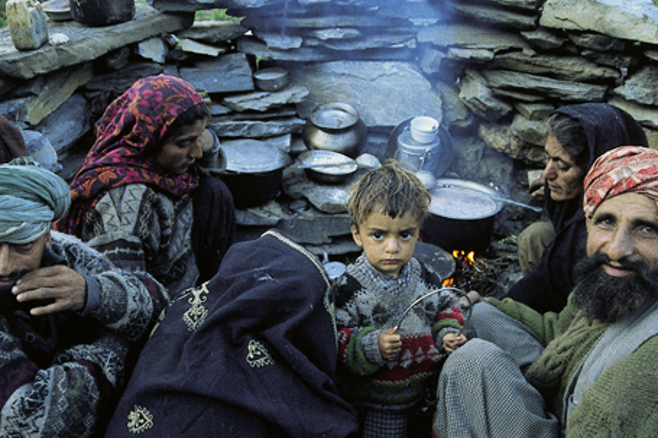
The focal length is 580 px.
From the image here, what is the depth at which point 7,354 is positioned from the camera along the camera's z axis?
2.16m

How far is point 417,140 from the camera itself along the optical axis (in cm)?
576

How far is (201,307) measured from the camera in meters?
2.34

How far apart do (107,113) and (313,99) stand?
2894 millimetres

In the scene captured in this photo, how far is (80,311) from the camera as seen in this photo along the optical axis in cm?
239

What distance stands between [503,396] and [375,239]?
900 mm

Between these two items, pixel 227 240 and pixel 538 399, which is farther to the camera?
pixel 227 240

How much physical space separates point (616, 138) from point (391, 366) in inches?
85.3

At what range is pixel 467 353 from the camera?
2375mm

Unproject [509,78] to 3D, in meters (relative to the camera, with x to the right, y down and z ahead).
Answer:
(1.86, -1.44, 6.06)

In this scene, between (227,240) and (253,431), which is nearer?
(253,431)

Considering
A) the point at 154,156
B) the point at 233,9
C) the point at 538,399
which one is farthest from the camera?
the point at 233,9

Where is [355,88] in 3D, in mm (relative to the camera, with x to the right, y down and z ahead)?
(280, -1403, 6362)

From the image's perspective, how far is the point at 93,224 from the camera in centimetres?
337

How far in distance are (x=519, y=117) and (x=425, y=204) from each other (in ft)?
12.9

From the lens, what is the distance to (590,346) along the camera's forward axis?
238cm

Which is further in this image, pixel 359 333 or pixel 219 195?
pixel 219 195

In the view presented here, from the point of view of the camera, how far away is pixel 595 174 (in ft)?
8.30

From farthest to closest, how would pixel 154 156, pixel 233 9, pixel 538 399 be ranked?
pixel 233 9, pixel 154 156, pixel 538 399

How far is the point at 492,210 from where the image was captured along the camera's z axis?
5.02m

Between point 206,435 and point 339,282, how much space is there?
41.5 inches

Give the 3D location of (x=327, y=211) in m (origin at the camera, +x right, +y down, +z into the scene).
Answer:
(-0.02, -0.06, 5.65)

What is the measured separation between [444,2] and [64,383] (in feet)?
18.1
